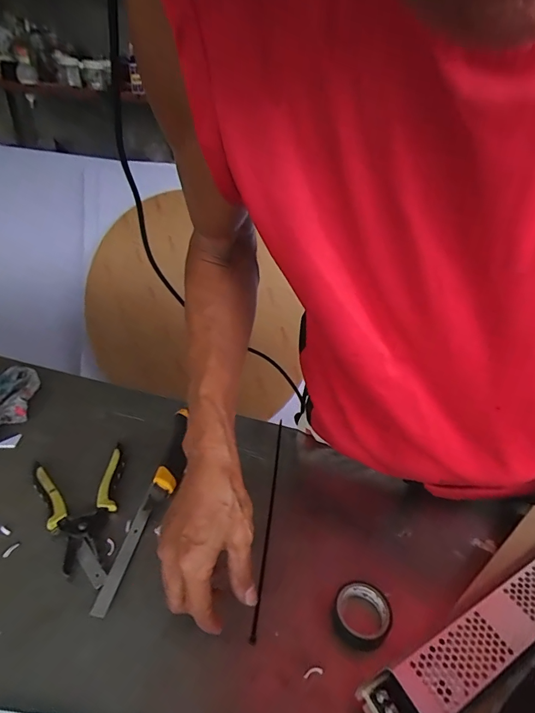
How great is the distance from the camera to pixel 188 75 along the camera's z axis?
0.703 ft

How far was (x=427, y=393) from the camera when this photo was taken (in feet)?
0.990

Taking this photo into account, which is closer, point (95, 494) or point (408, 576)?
point (408, 576)

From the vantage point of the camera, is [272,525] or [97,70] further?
[97,70]

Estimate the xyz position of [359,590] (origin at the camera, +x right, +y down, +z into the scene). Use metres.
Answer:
(0.089, 0.227, 0.401)

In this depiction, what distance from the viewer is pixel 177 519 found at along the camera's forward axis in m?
0.343

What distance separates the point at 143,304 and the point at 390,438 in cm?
136.0

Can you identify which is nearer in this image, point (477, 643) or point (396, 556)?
point (477, 643)

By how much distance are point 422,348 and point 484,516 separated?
1.121ft

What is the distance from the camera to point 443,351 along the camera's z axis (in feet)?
0.865

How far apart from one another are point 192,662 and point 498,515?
0.377m

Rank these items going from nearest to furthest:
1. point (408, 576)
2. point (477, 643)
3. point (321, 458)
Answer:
point (477, 643), point (408, 576), point (321, 458)

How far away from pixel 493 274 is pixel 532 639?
0.332 meters

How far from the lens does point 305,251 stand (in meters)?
0.254

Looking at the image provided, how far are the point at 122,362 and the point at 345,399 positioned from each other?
1258 millimetres

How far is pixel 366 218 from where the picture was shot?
224 millimetres

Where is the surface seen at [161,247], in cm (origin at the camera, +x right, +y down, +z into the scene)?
(-39.5, -40.5, 153.7)

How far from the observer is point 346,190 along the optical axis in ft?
0.721

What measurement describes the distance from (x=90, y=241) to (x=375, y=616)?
5.312ft

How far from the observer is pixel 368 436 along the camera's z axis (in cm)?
38.9

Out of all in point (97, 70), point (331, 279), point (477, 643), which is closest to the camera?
point (331, 279)

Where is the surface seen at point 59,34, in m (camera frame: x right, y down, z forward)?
(-0.783, -1.213, 1.557)

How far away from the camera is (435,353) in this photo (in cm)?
26.8
